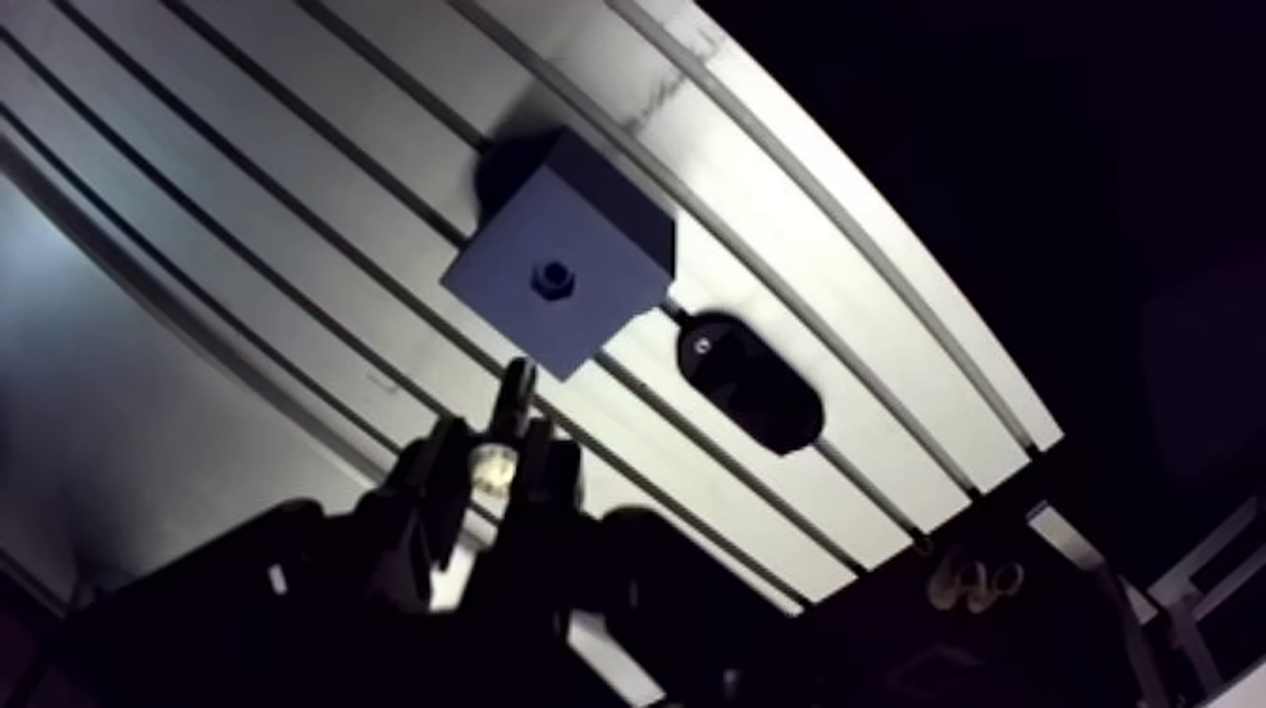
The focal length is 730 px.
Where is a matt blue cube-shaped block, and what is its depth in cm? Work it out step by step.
Position in the image: (560, 272)
Opposite edges: (504, 334), (630, 183)
Span in the image = √((630 - 504)² + (334 - 183)²) = 197 px
True span ≈ 9.2 cm
Distance = focal length · true span / span in the image = 730 · 9.2 / 197 = 34.1 cm
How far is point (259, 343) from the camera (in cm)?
42.6
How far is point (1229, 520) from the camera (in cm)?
166.9
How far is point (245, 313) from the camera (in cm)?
41.1
